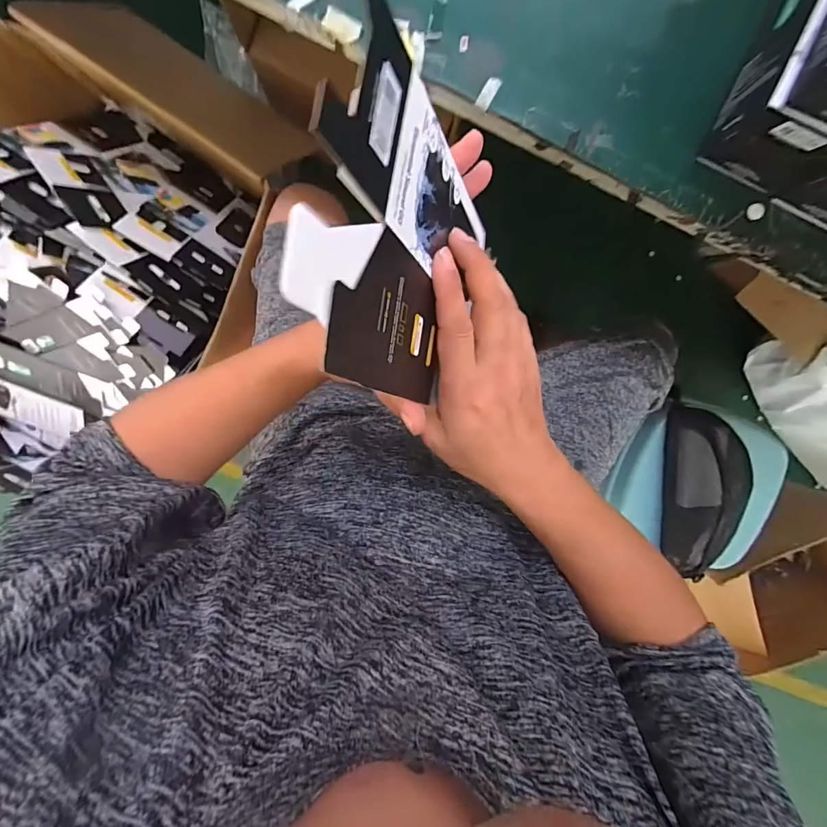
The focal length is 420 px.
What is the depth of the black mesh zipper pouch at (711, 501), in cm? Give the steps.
Edges: (701, 408), (694, 580)
True size ≈ 27.9 cm
Apparent size = √((701 - 694)² + (580 - 408)²) = 172 px
Depth = focal length · true size / apparent size = 420 · 27.9 / 172 = 68.1 cm
